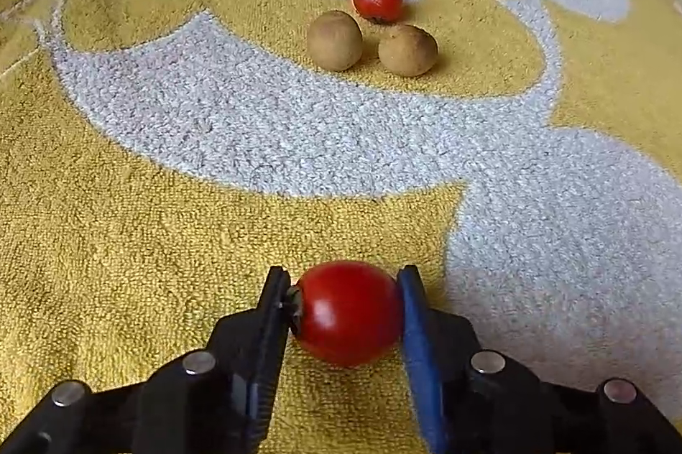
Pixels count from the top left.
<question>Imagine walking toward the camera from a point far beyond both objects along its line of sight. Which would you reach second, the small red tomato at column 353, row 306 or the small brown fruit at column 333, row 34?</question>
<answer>the small red tomato</answer>
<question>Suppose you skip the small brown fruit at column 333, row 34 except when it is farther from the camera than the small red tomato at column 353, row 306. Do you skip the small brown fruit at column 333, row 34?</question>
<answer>no</answer>
